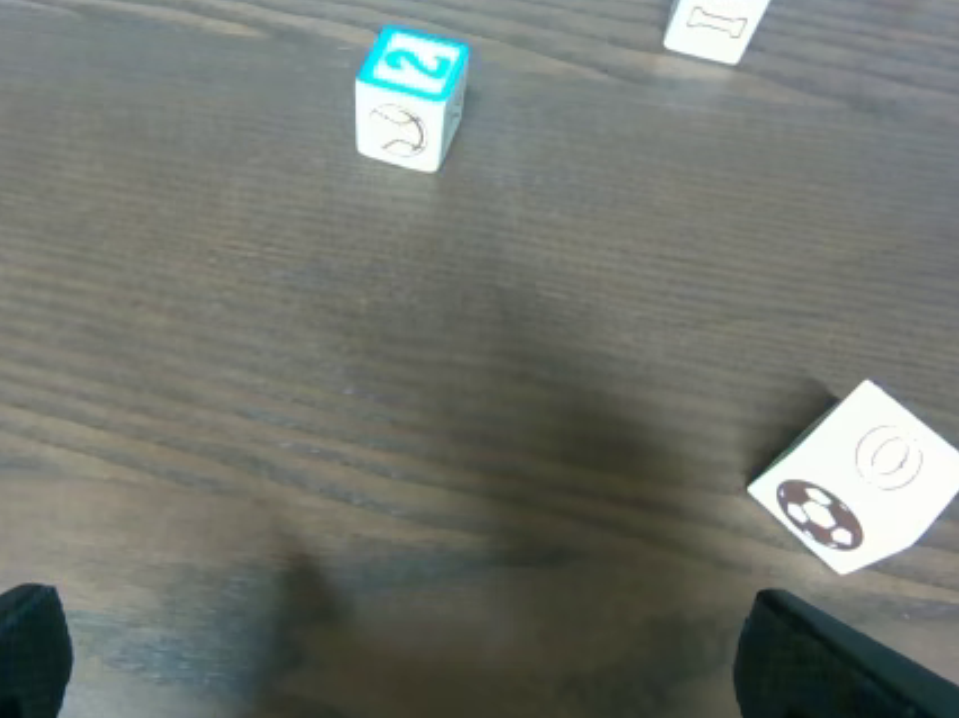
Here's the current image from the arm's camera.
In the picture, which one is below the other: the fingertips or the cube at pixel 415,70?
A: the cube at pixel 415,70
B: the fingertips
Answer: B
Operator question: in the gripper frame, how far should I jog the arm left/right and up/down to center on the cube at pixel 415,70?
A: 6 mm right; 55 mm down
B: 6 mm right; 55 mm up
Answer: B
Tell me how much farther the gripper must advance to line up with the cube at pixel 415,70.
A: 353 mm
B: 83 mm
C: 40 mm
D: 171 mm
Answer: D
